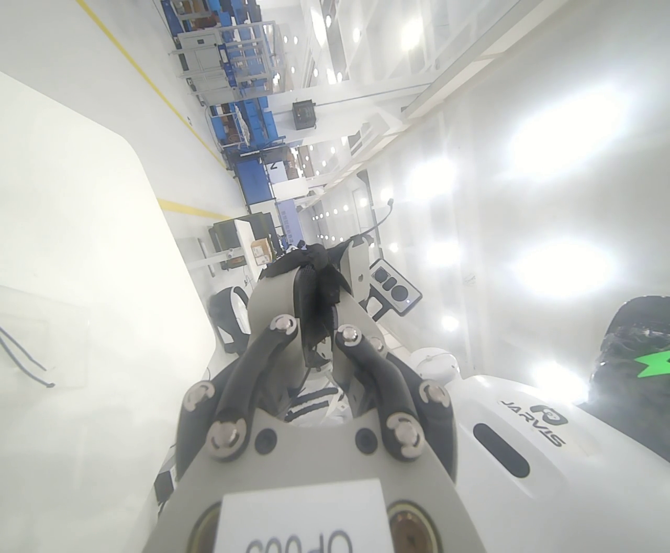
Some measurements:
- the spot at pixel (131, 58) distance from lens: 89.9 inches
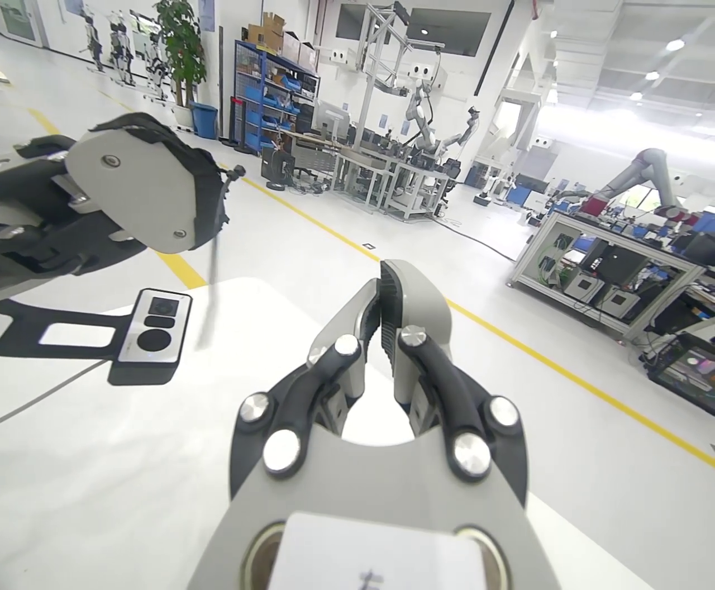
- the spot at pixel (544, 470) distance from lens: 45.3 inches
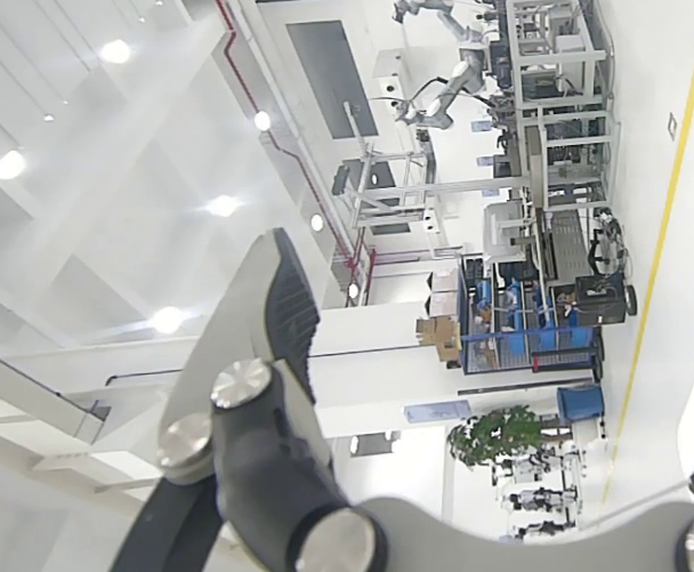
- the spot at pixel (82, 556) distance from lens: 346.7 inches
